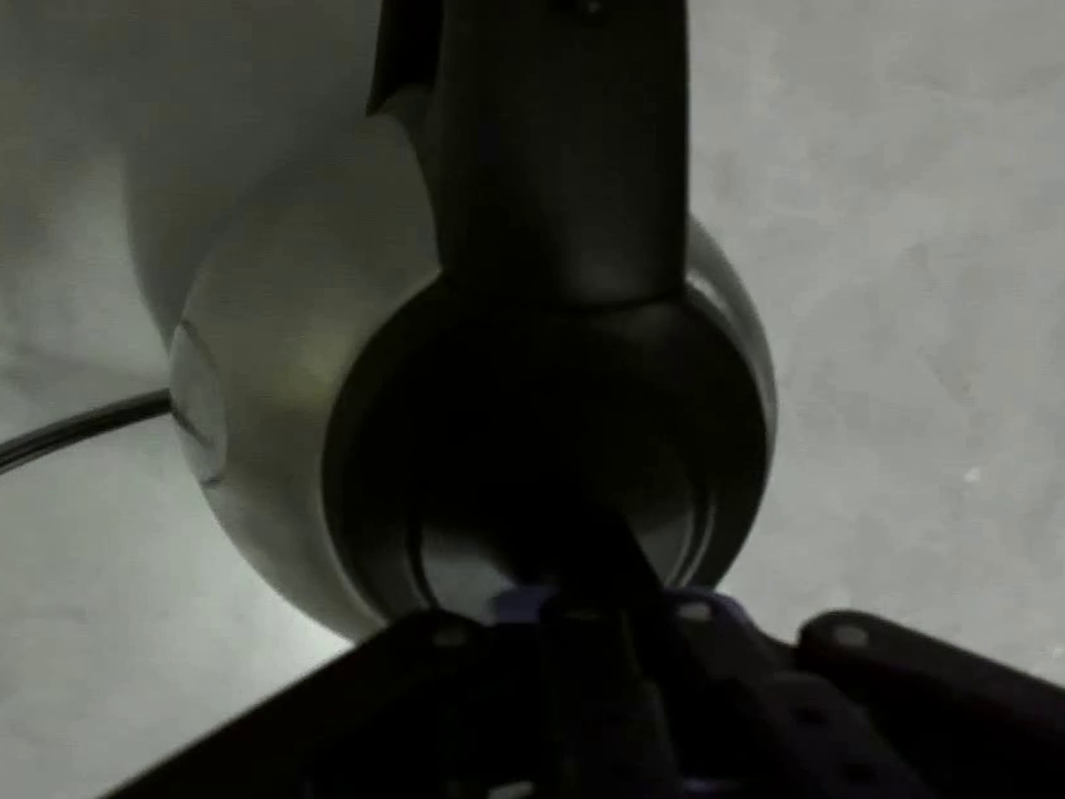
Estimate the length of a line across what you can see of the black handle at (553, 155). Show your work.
Actual size ≈ 4.4 cm
Endpoints: (430, 155), (687, 155)
Size in pixels = 687 - 430 = 257 px
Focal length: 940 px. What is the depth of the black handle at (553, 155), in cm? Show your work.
Distance from the camera = focal length * actual size / size in pixels = 940 * 4.4 / 257 = 16.1 cm
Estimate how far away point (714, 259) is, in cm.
19.3
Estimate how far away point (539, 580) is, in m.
0.159
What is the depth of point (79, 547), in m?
0.387
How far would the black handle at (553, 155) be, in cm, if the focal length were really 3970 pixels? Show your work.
Distance from the camera = focal length * actual size / size in pixels = 3970 * 4.4 / 257 = 68.0 cm
